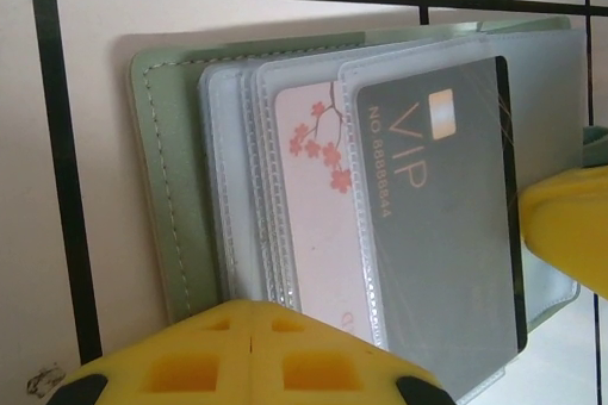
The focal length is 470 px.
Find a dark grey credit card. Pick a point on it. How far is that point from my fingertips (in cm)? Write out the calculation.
Where the fingertips would meet: pixel (251, 325), depth ≈ 9.4 cm
Dark grey credit card: pixel (435, 128), depth ≈ 11.1 cm
Forward = object depth - fingertip depth = 11.1 - 9.4 = 1.7 cm
Right of the fingertips ≈ 4.4 cm
Down from the fingertips ≈ -4.0 cm
Total distance = √(forward² + right² + down²) = √(1.7² + 4.4² + (-4.0)²) = 6.2 cm
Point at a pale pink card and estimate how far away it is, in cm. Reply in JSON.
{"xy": [309, 110], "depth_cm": 9.1}
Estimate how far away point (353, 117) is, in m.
0.097
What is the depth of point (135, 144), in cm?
8.9
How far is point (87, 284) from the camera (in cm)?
8.5
